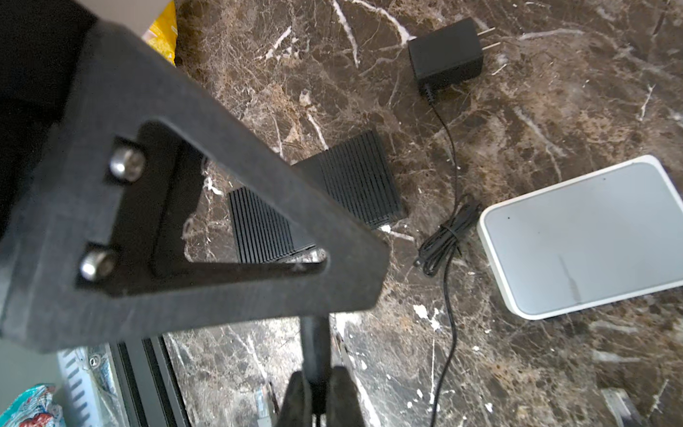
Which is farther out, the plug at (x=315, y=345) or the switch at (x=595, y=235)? The switch.
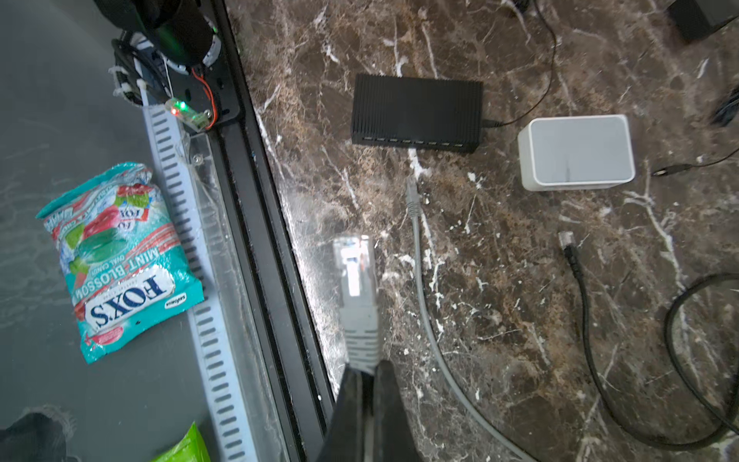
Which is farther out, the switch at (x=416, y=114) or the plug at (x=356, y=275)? The switch.
